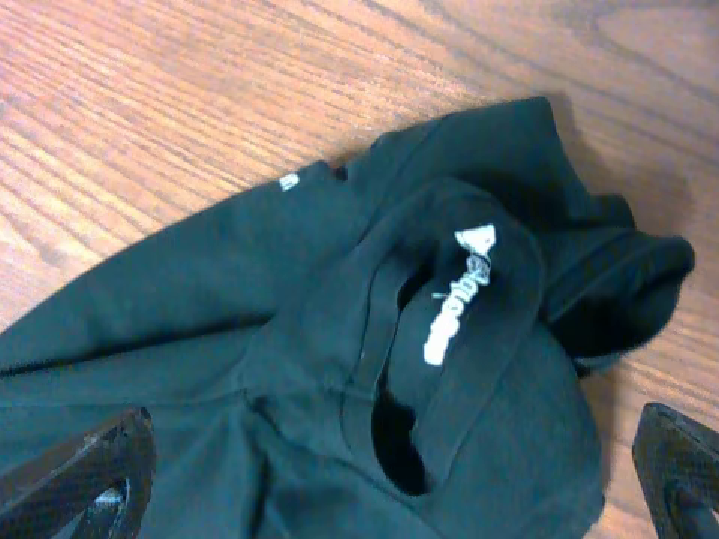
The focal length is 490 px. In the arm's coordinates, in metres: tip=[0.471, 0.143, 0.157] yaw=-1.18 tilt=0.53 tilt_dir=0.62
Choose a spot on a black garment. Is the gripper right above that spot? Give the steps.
Black garment: pixel (291, 328)
Going straight down, the gripper lands at: (423, 378)
Error right in the image ≈ -0.061 m
Error up in the image ≈ 0.018 m
Image right, in the arm's axes = (cos(yaw), sin(yaw)) = (cos(-1.18), sin(-1.18)) = (0.381, -0.925)
Image up, in the arm's axes = (-sin(yaw), cos(yaw)) = (0.925, 0.381)
Move = error right * image right + error up * image up = -0.061 * (0.381, -0.925) + 0.018 * (0.925, 0.381) = (-0.007, 0.063) m
Target = tip + move = (0.471, 0.143) + (-0.007, 0.063) = (0.464, 0.206) m
Distance to move = sqrt((-0.007)^2 + 0.063^2) = 0.063 m
Lined up (within 0.02 m)? 0.063 >= 0.02, so no
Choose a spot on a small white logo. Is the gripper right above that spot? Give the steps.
Small white logo: pixel (477, 238)
Going straight down, the gripper lands at: (423, 378)
Error right in the image ≈ 0.021 m
Error up in the image ≈ 0.054 m
Image right, in the arm's axes = (cos(yaw), sin(yaw)) = (cos(-1.18), sin(-1.18)) = (0.381, -0.925)
Image up, in the arm's axes = (-sin(yaw), cos(yaw)) = (0.925, 0.381)
Move = error right * image right + error up * image up = 0.021 * (0.381, -0.925) + 0.054 * (0.925, 0.381) = (0.058, 0.001) m
Target = tip + move = (0.471, 0.143) + (0.058, 0.001) = (0.529, 0.144) m
Distance to move = sqrt(0.058^2 + 0.001^2) = 0.058 m
Lined up (within 0.02 m)? 0.058 >= 0.02, so no
